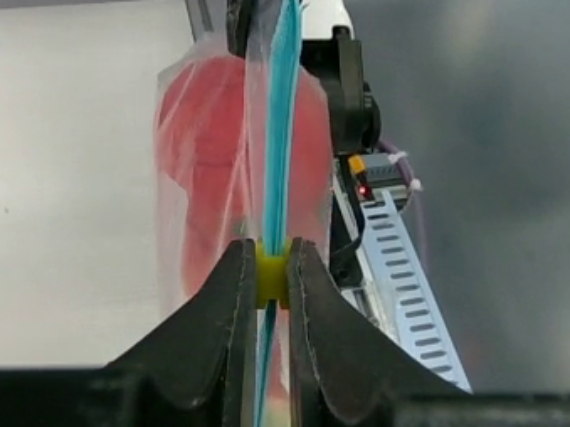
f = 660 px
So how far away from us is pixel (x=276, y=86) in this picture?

0.159 metres.

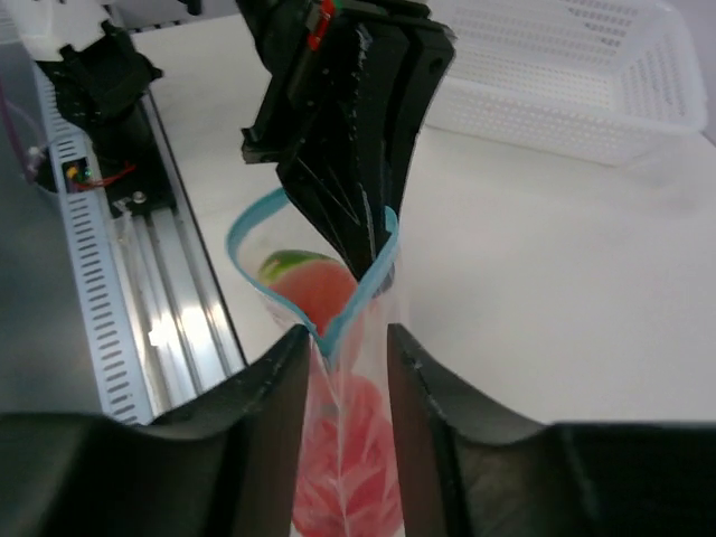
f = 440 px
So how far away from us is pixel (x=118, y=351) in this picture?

0.413 metres.

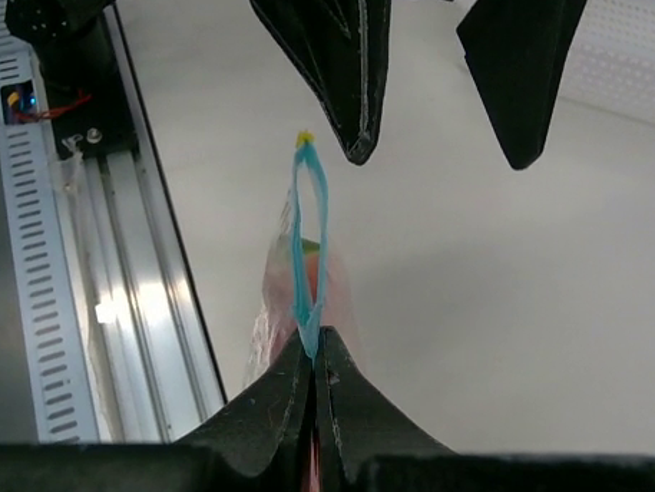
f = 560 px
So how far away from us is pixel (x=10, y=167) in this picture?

0.489 metres.

